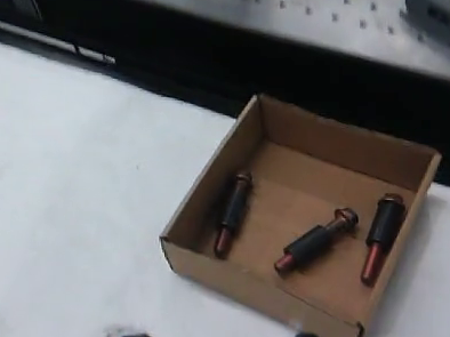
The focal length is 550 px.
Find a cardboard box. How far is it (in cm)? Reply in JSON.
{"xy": [314, 165], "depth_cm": 47.3}
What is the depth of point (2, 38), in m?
0.63
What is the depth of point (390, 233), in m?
0.41
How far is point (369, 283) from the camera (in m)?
0.40
